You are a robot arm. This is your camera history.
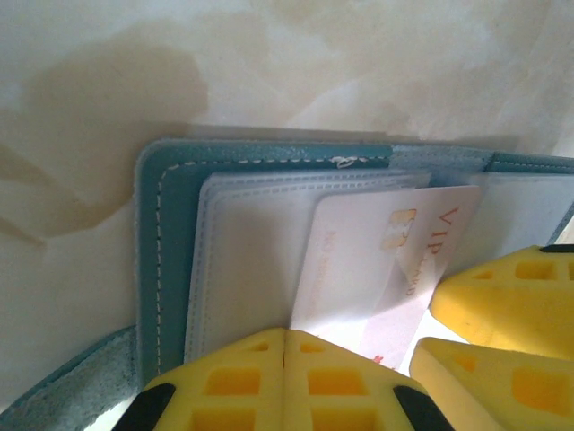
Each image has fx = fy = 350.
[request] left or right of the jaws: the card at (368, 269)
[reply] Right
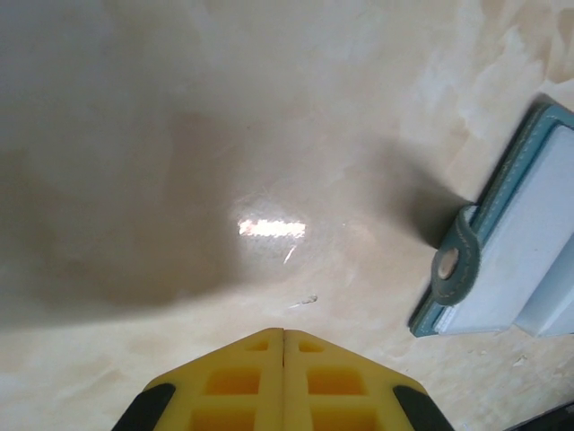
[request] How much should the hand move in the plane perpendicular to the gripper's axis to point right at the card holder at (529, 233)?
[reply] Right 104 millimeters, then up 1 millimeter
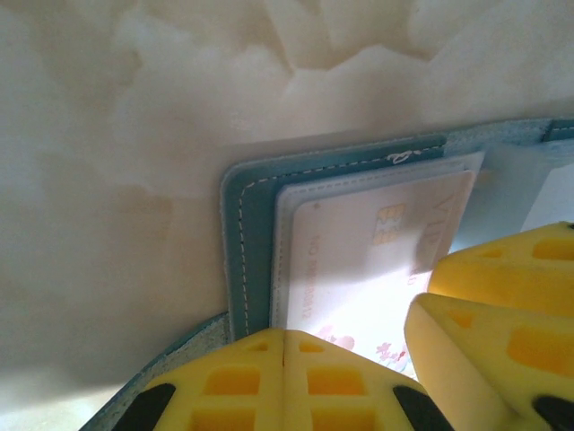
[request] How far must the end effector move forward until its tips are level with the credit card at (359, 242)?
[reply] 8 millimeters
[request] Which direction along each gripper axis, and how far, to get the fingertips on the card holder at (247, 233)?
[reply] Left 8 millimeters, then up 34 millimeters, then back 0 millimeters
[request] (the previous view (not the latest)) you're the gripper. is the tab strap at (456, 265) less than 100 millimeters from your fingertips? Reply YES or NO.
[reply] YES
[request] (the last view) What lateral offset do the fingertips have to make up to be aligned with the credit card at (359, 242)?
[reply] Right 19 millimeters
